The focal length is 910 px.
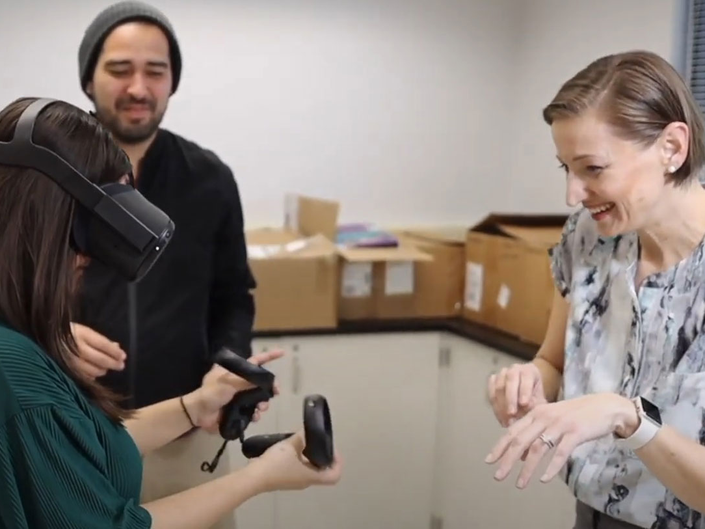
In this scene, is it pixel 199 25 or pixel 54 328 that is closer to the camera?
pixel 54 328

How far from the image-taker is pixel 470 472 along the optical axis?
306 centimetres

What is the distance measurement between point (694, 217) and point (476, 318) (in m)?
1.75

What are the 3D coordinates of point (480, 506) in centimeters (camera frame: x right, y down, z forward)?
(43, 81, 303)

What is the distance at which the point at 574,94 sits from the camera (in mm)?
1406

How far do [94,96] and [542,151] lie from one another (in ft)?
6.35

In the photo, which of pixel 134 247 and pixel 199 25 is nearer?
pixel 134 247

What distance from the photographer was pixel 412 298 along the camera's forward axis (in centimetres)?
317

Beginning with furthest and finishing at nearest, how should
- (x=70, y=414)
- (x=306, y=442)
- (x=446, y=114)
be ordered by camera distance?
(x=446, y=114), (x=306, y=442), (x=70, y=414)

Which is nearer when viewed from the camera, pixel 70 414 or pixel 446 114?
pixel 70 414

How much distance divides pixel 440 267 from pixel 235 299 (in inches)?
46.2

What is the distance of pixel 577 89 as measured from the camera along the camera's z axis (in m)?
1.41

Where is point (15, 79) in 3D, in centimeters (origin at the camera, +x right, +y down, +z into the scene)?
(-116, -64, 311)

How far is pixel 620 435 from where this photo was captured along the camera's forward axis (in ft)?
4.03

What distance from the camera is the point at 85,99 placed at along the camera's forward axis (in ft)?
10.4

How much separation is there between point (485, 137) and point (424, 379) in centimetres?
109

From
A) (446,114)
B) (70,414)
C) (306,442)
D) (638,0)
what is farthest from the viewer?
(446,114)

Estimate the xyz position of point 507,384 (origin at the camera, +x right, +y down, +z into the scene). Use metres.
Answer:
(0.25, 0.19, 1.46)

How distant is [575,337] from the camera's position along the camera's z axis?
1.53m

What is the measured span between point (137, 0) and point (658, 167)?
158cm

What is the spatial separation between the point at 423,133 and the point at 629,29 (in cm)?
90

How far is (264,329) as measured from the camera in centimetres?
295

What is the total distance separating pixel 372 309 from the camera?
10.3ft
